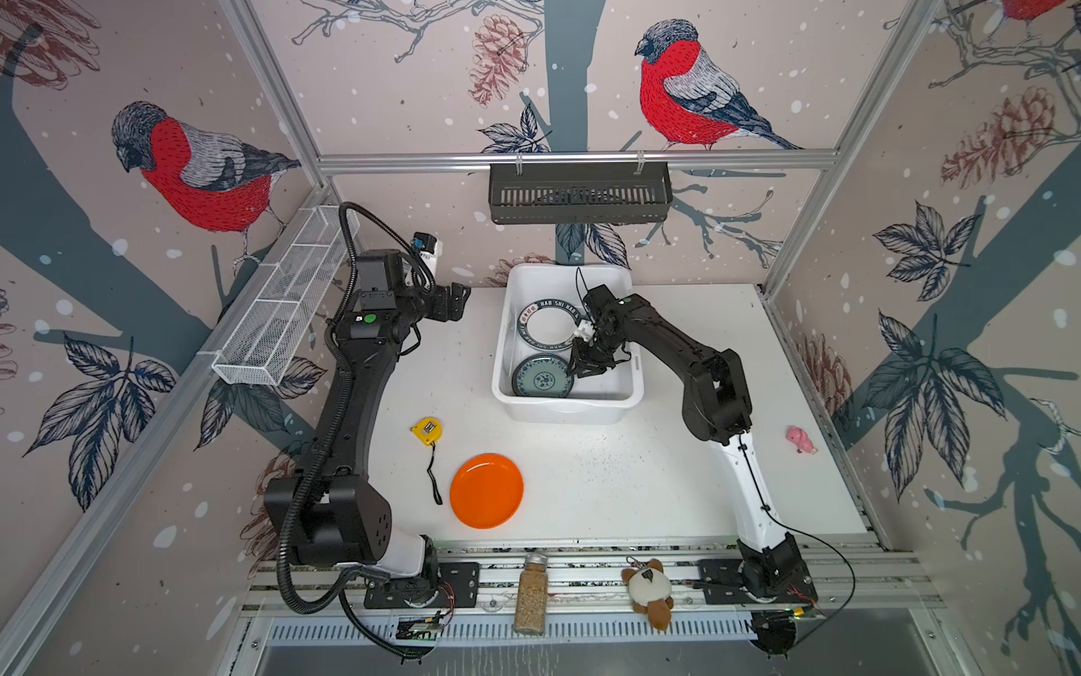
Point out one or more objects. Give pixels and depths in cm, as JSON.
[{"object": "orange plastic plate", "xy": [487, 490], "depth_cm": 84.6}, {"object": "yellow tape measure", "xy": [429, 430], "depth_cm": 92.5}, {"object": "black hanging wire basket", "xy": [590, 192], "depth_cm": 108.2}, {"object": "pink toy pig", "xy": [798, 437], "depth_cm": 90.6}]
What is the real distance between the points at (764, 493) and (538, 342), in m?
0.61
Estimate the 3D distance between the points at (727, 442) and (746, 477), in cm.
6.6
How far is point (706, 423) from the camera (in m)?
0.62
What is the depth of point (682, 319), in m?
1.15
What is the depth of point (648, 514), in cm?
82.9
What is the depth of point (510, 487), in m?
0.85
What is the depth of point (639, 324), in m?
0.74
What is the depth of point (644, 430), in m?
0.95
